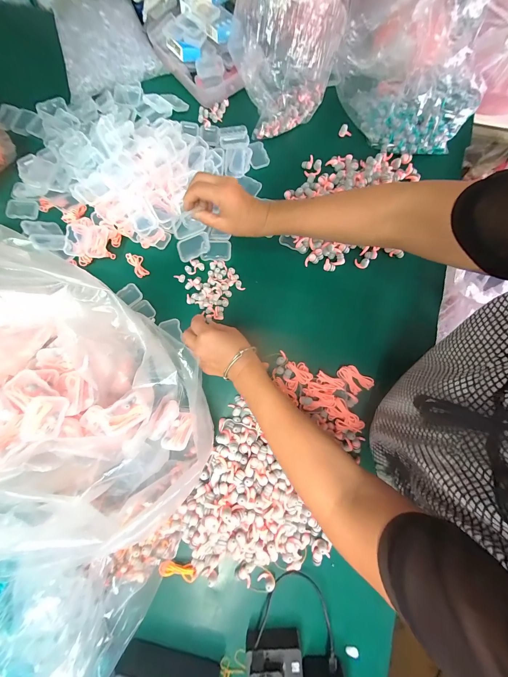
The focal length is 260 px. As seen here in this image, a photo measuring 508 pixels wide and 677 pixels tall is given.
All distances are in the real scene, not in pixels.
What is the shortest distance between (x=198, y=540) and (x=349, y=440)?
0.841 feet

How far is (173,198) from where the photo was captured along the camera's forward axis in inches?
18.60

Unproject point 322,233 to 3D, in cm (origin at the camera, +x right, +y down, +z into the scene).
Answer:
(9.7, -14.8, 36.4)

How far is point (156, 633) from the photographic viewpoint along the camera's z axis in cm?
35.6

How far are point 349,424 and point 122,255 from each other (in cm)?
48.7

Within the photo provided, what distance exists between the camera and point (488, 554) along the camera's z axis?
0.535 ft

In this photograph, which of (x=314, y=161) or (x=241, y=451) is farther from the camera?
(x=314, y=161)

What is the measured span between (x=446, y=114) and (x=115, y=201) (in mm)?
638

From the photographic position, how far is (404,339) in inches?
17.41

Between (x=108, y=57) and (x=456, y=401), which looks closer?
(x=456, y=401)

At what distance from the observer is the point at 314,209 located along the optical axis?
342mm

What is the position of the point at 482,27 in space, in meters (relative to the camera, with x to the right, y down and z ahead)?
(0.456, -0.621, 0.516)

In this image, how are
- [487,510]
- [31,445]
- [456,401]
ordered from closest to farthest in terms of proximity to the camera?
[487,510] → [456,401] → [31,445]

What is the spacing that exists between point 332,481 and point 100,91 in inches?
32.62

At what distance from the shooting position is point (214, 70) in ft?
1.72

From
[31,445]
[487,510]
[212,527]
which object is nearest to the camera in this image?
[487,510]

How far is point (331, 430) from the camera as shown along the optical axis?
1.302 ft

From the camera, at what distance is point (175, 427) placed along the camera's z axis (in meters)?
0.37

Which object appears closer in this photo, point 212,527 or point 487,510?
point 487,510

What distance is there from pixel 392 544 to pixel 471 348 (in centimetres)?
19.1

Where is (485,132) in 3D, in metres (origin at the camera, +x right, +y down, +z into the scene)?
(0.566, -0.504, 0.631)

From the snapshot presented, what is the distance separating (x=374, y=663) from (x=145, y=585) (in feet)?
1.08

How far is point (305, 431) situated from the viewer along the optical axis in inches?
11.46
